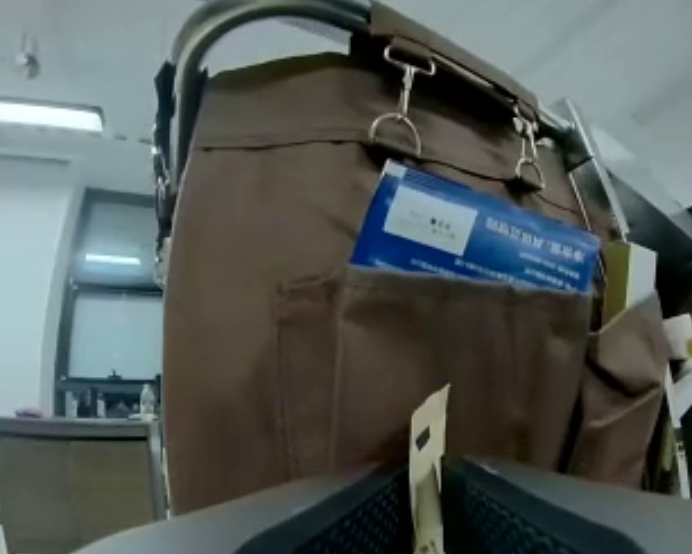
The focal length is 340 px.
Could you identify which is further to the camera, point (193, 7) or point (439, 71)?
point (193, 7)

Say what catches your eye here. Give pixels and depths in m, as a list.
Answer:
- thin tan paper packet (430, 433): 0.104 m
- organiser (274, 367): 0.135 m
- blue packet (476, 234): 0.121 m

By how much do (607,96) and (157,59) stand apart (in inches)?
142.85

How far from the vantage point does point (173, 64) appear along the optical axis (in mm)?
190

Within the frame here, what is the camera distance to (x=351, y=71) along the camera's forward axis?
0.18m

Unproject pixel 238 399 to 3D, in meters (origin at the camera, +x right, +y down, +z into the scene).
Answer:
(-0.043, 0.047, 0.131)

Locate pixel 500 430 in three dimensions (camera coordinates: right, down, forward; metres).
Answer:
(0.050, 0.053, 0.100)

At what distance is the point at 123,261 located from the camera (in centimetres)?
291.9

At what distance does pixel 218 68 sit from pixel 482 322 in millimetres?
212

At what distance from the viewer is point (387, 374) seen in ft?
0.34

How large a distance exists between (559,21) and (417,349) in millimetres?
2925

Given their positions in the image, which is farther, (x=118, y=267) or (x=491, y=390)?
(x=118, y=267)

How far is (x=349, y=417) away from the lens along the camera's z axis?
100 mm

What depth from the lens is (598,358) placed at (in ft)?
0.37

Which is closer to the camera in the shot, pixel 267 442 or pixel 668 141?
pixel 267 442

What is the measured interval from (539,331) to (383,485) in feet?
0.24

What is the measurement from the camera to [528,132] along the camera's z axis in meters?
0.20

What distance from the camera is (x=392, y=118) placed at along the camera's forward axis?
0.551 feet
